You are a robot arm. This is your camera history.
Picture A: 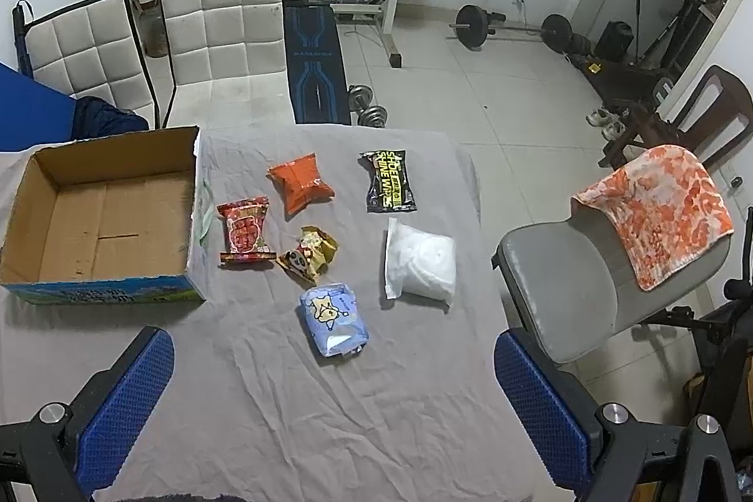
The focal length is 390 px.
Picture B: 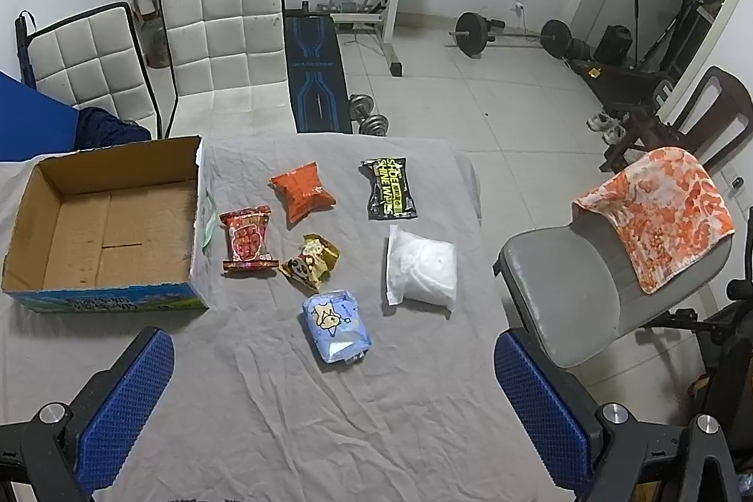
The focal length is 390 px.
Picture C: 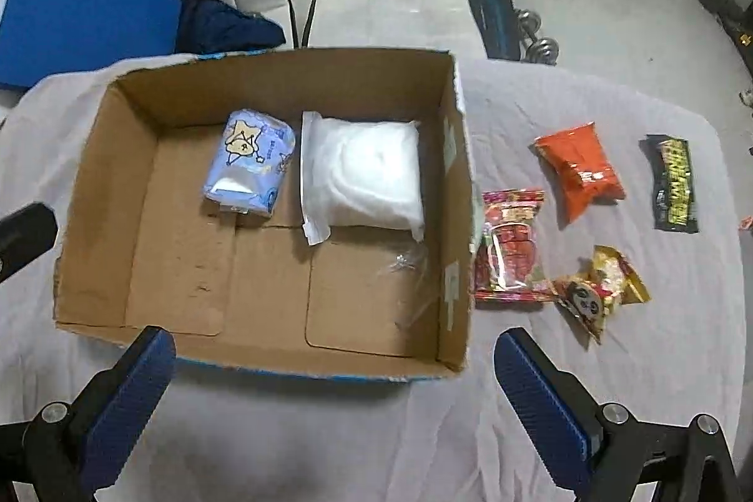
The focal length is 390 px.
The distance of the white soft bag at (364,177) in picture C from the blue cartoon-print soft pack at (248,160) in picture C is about 11.3 cm.
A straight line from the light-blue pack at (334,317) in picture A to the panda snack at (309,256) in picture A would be 9.4 cm long.
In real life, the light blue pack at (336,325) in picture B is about 10.2 cm long.
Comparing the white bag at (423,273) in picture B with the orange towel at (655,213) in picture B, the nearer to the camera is the white bag.
